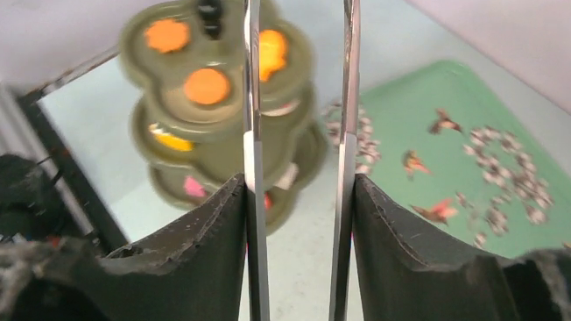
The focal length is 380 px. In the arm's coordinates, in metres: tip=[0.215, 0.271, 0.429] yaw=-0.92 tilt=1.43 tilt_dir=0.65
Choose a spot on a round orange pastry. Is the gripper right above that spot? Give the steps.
Round orange pastry: pixel (167, 32)
Spot straight below the gripper: (302, 311)
Gap right in the picture ≈ -0.141 m
Gap up in the picture ≈ 0.241 m
Picture right, in the arm's axes = (cos(yaw), sin(yaw)) = (cos(-0.92), sin(-0.92)) = (0.606, -0.796)
Picture up, in the arm's axes = (-sin(yaw), cos(yaw)) = (0.796, 0.606)
Move = gap right × picture right + gap up × picture up = -0.141 × (0.606, -0.796) + 0.241 × (0.796, 0.606) = (0.106, 0.258) m
Target = tip + move = (0.215, 0.271) + (0.106, 0.258) = (0.321, 0.529) m
Length of the move = √(0.106² + 0.258²) = 0.279 m
Lined up (within 0.02 m)? 0.279 ≥ 0.02, so no
